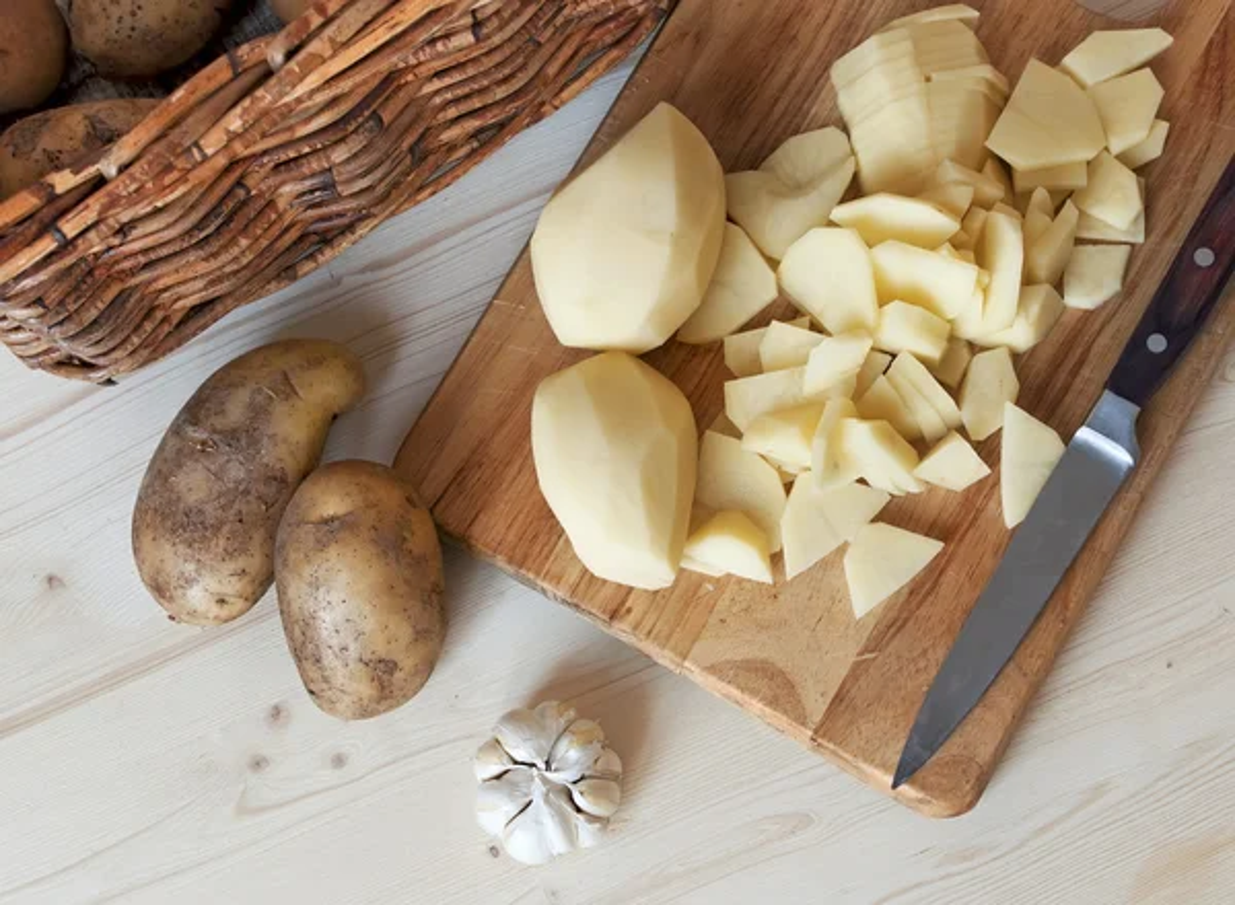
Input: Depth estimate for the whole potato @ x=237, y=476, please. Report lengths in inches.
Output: 27.3 in
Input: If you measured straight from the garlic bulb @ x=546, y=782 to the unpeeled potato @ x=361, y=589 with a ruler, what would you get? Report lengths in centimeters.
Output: 9.9 cm
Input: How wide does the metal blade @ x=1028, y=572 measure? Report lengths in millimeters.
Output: 19 mm
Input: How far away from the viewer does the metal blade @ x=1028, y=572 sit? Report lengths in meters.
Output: 0.680 m
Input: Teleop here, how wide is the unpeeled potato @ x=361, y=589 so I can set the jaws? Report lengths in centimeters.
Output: 5.3 cm
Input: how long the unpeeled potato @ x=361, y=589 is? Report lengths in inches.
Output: 3.3 in
